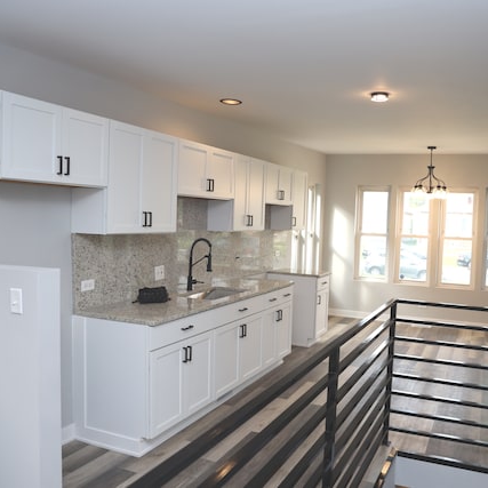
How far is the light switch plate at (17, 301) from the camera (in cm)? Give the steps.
Opposite edges: (16, 288), (17, 314)
Real span ~ 13.4 cm
Apparent span = sqrt((17 - 16)**2 + (314 - 288)**2) = 26 px
Focal length ~ 490 px
Depth = focal length * real span / apparent span = 490 * 13.4 / 26 = 252.5 cm
